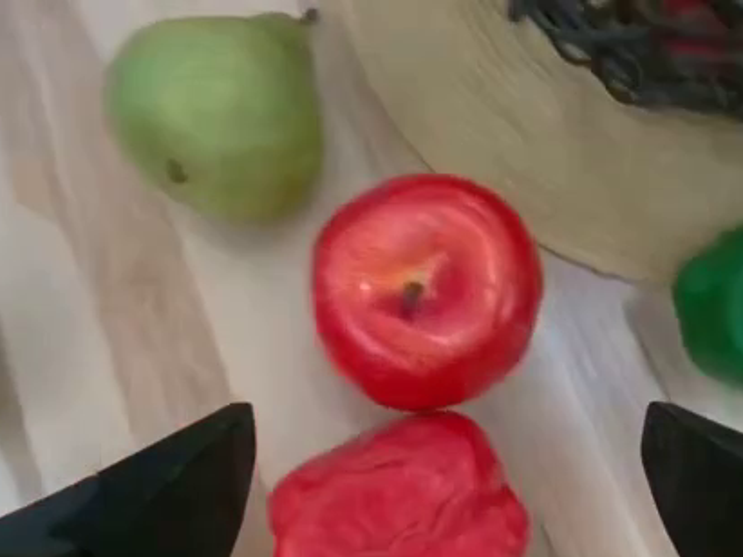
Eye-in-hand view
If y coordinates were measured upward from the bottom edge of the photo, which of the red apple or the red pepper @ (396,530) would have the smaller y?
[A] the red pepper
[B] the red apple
A
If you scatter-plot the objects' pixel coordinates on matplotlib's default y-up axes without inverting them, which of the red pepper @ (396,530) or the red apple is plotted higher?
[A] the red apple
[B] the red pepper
B
